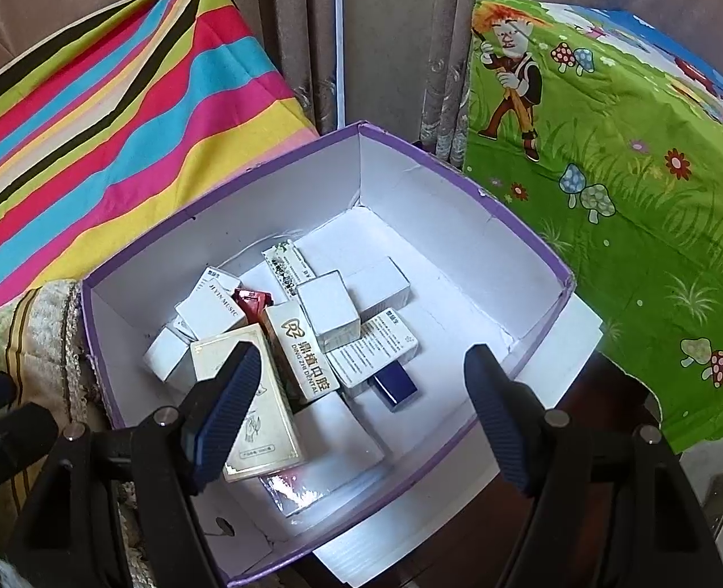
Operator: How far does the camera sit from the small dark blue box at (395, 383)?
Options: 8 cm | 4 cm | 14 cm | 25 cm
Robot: 25 cm
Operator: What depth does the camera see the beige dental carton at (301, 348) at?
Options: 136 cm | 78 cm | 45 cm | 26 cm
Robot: 26 cm
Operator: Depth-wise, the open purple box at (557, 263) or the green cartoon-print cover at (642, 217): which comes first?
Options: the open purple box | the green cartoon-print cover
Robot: the open purple box
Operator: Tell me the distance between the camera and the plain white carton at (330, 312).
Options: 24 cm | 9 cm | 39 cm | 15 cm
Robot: 24 cm
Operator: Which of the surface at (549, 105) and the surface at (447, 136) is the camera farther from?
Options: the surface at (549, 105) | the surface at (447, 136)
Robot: the surface at (447, 136)
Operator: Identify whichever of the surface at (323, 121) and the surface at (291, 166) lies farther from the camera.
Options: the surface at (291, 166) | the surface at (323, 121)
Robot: the surface at (323, 121)
